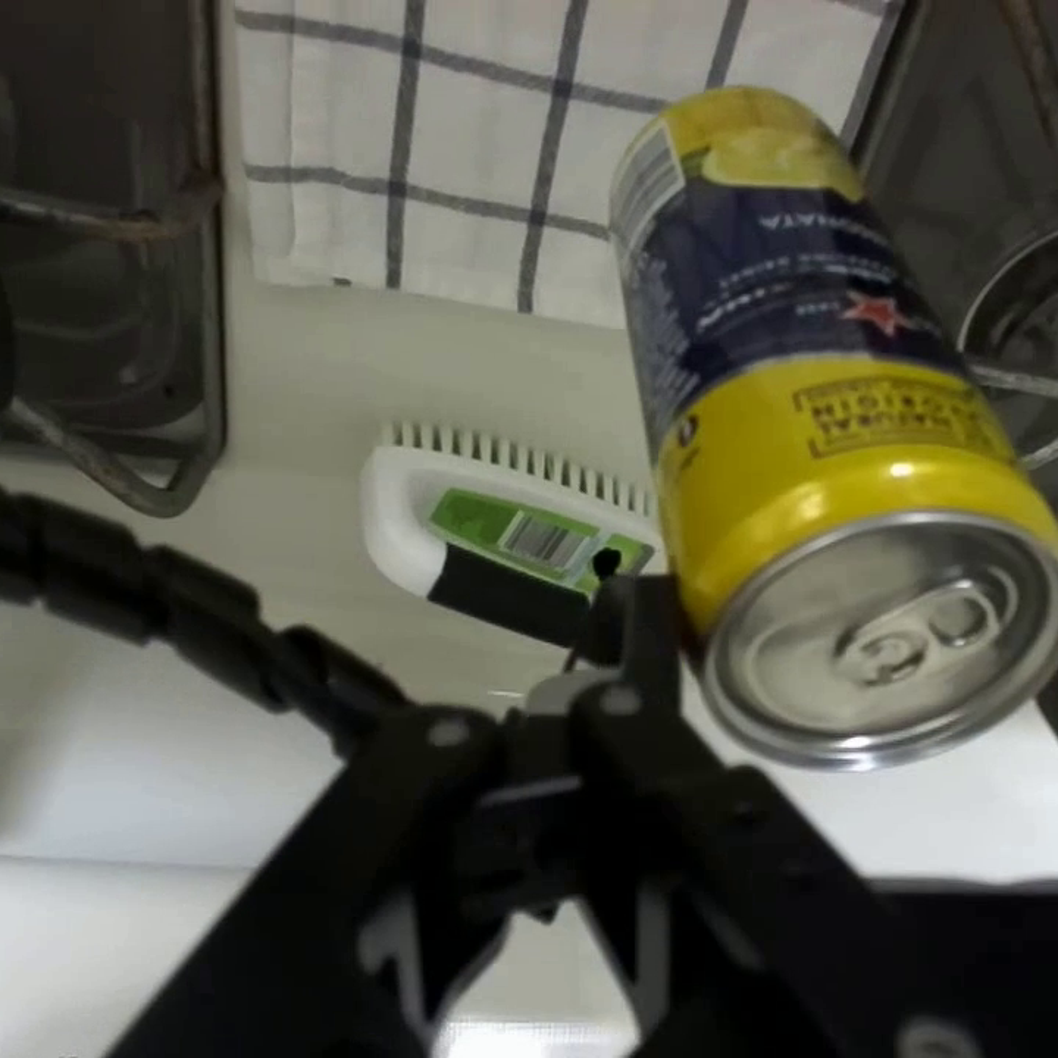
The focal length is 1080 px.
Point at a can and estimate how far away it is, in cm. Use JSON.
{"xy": [798, 309], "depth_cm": 15.8}
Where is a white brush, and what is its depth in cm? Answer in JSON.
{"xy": [520, 537], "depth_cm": 35.6}
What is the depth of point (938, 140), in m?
0.30
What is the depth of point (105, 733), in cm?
36.8
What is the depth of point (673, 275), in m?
0.18
